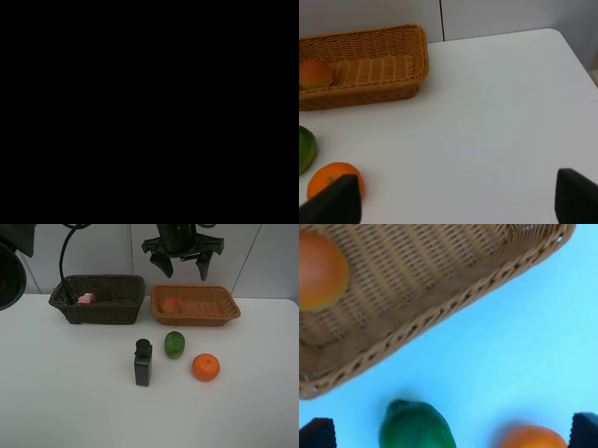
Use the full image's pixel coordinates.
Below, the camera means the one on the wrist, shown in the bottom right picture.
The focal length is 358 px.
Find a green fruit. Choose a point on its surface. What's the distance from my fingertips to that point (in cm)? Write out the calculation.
Where the fingertips would meet: pixel (453, 425), depth ≈ 12.4 cm
Green fruit: pixel (418, 442), depth ≈ 27.8 cm
Forward = object depth - fingertip depth = 27.8 - 12.4 = 15.4 cm
Right of the fingertips ≈ -2.3 cm
Down from the fingertips ≈ 5.1 cm
Distance = √(forward² + right² + down²) = √(15.4² + (-2.3)² + 5.1²) = 16.4 cm
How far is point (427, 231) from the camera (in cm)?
33.1
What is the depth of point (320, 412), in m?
0.31
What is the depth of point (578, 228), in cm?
37.1
